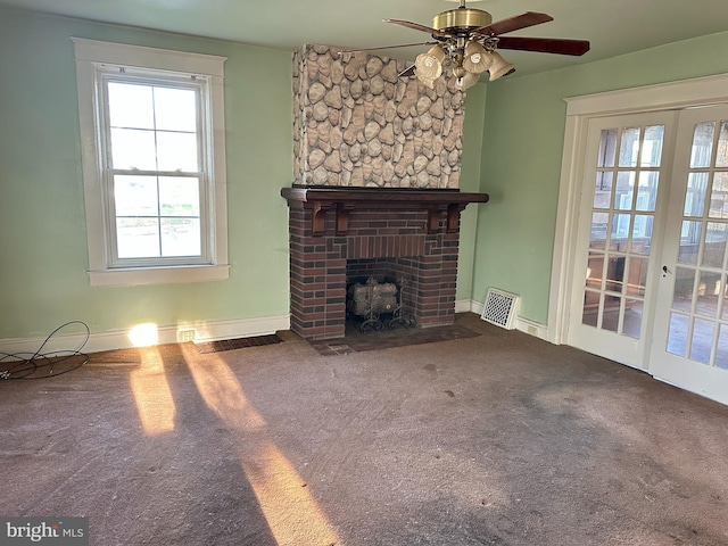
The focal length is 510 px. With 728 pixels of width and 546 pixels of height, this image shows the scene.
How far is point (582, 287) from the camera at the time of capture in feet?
14.9

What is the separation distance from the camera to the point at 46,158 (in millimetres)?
3725

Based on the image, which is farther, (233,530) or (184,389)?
(184,389)

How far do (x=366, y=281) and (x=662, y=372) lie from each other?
2709mm

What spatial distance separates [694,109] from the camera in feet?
11.8

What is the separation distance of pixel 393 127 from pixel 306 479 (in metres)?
3.22

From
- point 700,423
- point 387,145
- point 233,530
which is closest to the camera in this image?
point 233,530

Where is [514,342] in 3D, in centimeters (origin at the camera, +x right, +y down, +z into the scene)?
(141, 65, 473)

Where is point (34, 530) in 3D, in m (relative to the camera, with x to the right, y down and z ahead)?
(-1.36, 1.06, 2.08)

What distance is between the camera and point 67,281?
3928 mm

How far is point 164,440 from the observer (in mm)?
2791

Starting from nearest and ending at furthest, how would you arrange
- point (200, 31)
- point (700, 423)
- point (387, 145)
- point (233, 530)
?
point (233, 530) < point (700, 423) < point (200, 31) < point (387, 145)

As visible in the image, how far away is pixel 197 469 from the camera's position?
2529 mm

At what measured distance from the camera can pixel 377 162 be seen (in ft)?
15.1

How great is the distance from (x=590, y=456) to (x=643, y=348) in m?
1.68

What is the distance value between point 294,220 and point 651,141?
2989 millimetres

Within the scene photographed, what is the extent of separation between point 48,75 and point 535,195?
165 inches

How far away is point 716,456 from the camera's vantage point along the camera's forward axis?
9.16 ft

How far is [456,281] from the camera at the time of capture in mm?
5527

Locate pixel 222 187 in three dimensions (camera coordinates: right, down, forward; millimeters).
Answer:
(-1211, -734, 4324)

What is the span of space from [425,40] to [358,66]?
0.75 meters

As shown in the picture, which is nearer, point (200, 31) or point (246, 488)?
point (246, 488)

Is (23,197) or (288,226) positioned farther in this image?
(288,226)
